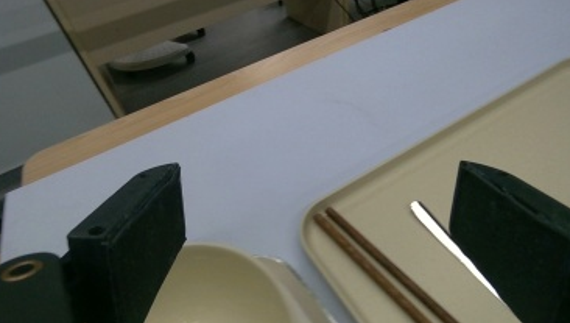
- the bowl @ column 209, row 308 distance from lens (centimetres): 20.3
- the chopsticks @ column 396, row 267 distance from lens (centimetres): 22.6
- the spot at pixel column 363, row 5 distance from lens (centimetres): 176.7
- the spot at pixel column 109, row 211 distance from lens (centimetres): 7.0
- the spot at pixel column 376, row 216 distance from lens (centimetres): 26.3
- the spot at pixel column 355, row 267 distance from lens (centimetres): 23.5
